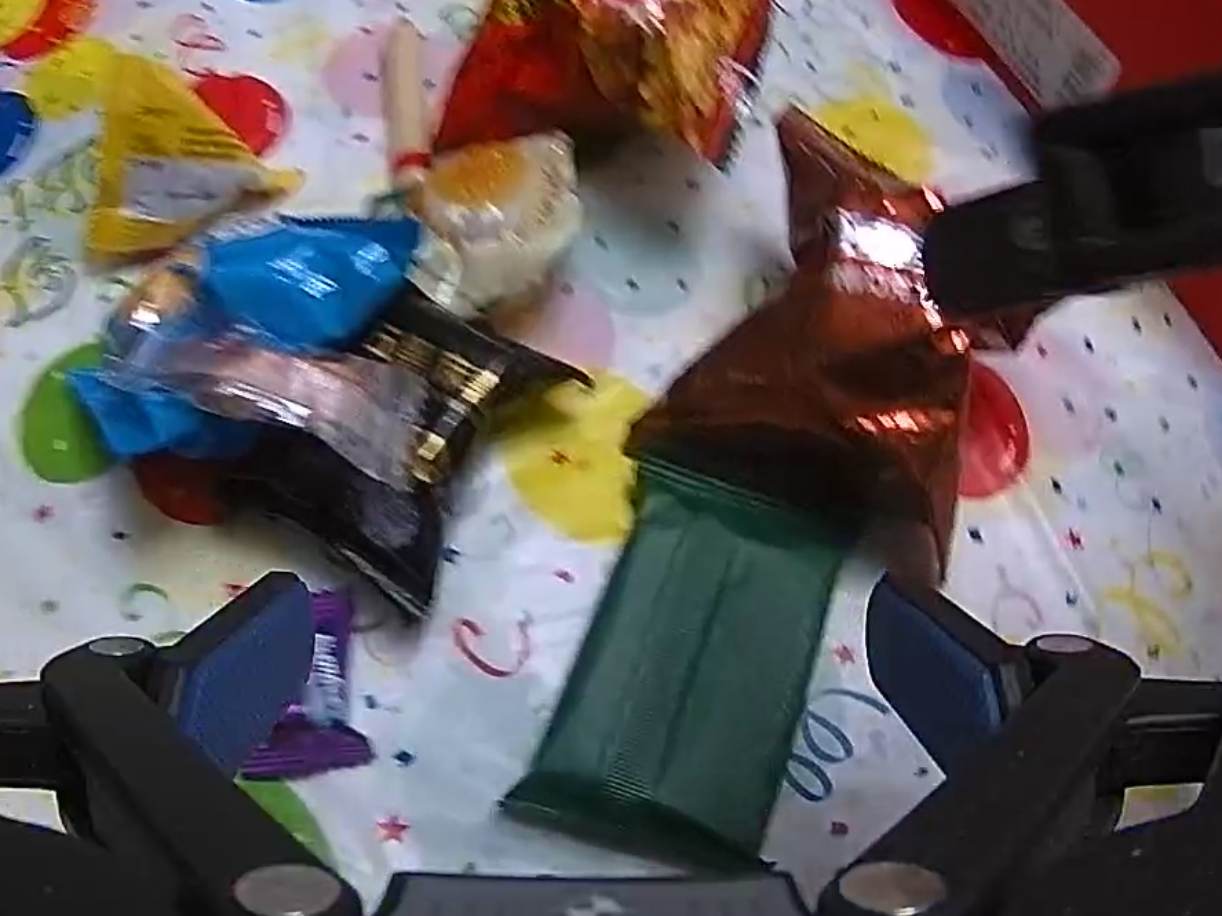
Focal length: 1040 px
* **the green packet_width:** 5 cm
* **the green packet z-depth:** 19 cm
